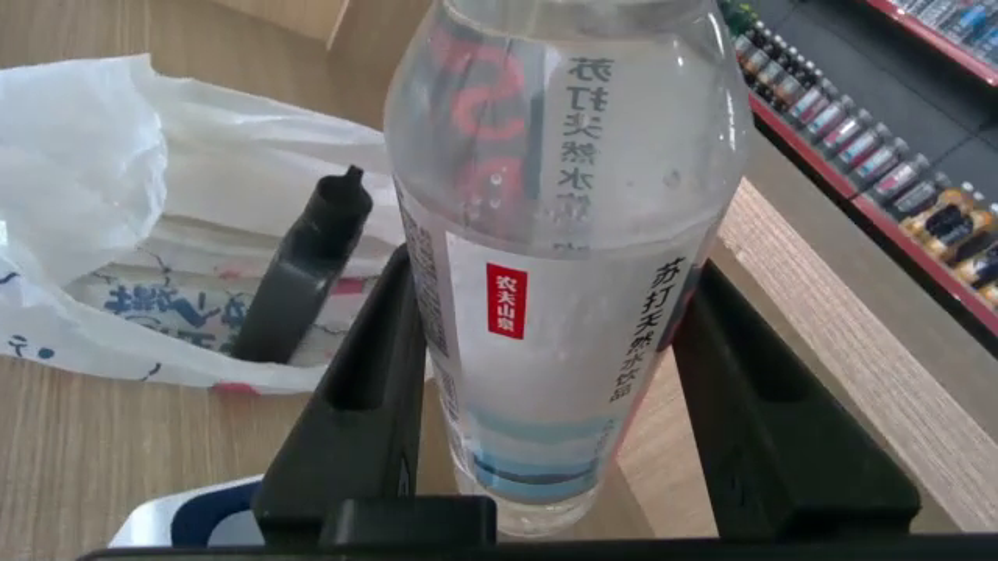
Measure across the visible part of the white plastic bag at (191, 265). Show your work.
Actual size ≈ 19.4 cm
Endpoints: (181, 382), (208, 84)
Apparent size = √((208 - 181)² + (382 - 84)²) = 299 px
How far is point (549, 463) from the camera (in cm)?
12.1
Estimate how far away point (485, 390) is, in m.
0.104
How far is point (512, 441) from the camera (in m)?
0.115
